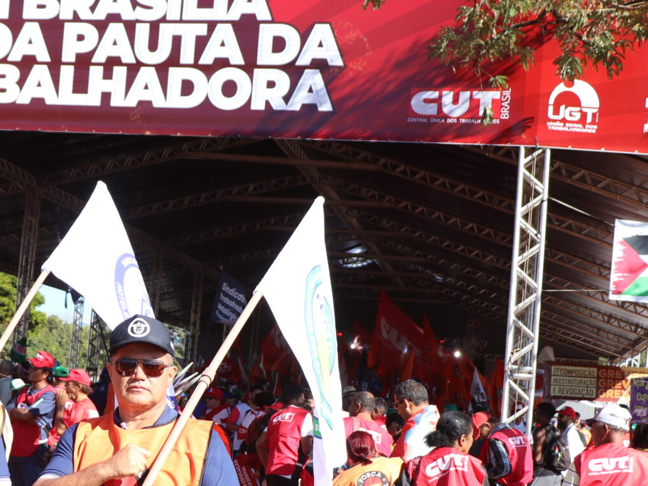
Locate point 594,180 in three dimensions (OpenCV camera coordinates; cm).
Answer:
(415, -95, 1897)

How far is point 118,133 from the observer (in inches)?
557

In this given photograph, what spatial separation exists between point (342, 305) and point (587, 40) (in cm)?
2740

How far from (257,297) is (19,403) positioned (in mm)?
7660

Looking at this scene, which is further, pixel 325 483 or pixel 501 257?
pixel 501 257

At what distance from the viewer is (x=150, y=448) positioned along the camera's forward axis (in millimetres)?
3263

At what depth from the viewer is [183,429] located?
3.29 m

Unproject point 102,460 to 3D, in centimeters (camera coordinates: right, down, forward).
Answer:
(-62, 62, 320)

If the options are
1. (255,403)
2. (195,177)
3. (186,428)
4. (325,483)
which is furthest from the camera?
(195,177)

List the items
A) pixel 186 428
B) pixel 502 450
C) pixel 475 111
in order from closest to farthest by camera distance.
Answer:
1. pixel 186 428
2. pixel 502 450
3. pixel 475 111

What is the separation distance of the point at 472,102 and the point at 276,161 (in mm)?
6107

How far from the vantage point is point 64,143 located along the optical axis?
68.2 feet

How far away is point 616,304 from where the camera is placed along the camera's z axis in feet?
97.4

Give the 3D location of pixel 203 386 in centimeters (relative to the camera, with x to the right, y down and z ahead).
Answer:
(-34, 41, 327)

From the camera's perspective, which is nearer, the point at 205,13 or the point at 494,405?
the point at 205,13

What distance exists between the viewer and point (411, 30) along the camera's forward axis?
13597 mm

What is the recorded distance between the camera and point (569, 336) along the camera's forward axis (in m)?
42.1

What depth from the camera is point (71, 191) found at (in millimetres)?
23799

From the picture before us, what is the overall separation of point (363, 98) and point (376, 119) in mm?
297

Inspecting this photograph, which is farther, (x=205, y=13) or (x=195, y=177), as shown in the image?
(x=195, y=177)

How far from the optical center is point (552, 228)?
2294 cm

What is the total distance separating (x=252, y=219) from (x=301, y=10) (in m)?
14.4

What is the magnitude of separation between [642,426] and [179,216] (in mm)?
18724
